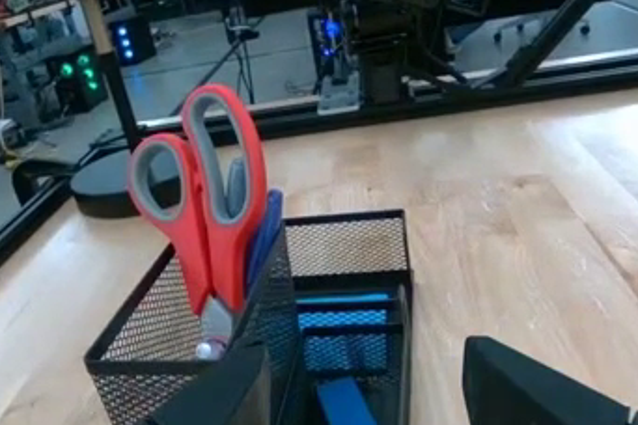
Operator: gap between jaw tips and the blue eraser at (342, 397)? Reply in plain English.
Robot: The blue eraser at (342, 397) is located 21.3 cm from the end effector's fingertips.
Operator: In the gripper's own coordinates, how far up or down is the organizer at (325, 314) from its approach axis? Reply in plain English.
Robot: The TCP, moving up or down in the gripper's frame to center on the organizer at (325, 314), needs to go 11.2 cm down.
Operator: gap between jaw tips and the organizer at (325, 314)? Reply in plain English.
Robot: The organizer at (325, 314) is located 27.3 cm from the end effector's fingertips.
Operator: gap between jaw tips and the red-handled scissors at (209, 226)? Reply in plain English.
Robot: The red-handled scissors at (209, 226) is located 17.5 cm from the end effector's fingertips.
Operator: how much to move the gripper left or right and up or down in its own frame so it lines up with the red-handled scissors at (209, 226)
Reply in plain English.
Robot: The in-plane displacement from the gripper axis to the red-handled scissors at (209, 226) amounts to 5.5 cm to the left and 2.7 cm down.
